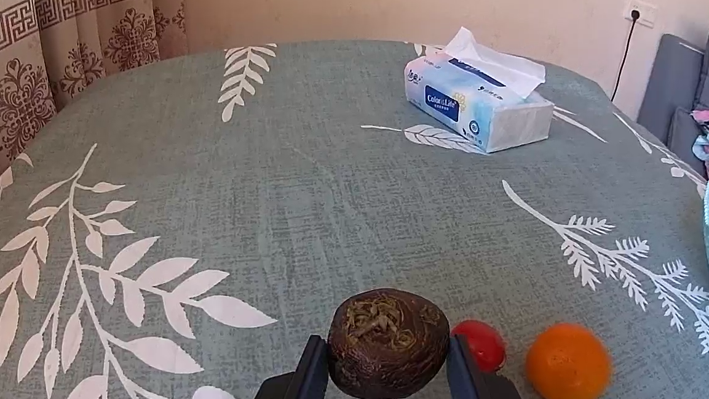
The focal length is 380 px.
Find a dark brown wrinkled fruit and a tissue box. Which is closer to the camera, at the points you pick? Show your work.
Dark brown wrinkled fruit: at (387, 344), depth ≈ 11.2 cm
Tissue box: at (477, 104), depth ≈ 29.3 cm
Compare the depths: 11.2 < 29.3
Closer: dark brown wrinkled fruit
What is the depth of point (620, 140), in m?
0.381
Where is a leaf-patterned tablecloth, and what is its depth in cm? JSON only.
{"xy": [176, 186], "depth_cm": 24.3}
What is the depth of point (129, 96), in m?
0.338
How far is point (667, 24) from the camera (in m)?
1.028
